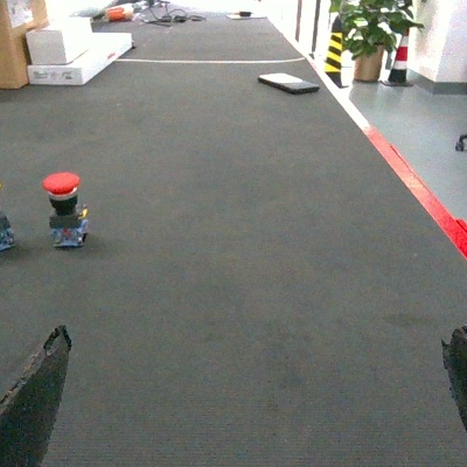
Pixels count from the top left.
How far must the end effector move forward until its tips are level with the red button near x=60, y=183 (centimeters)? Something like 37.3 cm.
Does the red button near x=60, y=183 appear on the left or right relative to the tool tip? Left, that's it.
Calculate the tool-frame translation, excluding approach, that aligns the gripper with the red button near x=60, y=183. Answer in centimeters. It's 17.4 cm left and 13.0 cm down in the gripper's frame.
